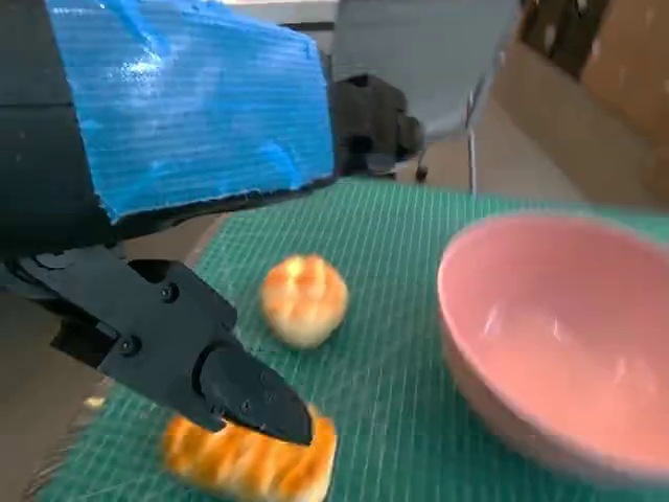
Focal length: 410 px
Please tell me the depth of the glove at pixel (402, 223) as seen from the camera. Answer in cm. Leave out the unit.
can't see any glove
Please give distance of the spot at (556, 368) from the bowl at pixel (554, 335). Answer in cm. Leave out the unit.
3
From this vantage point, how far off is the round bun? Answer in cm. Leave out the unit.
33
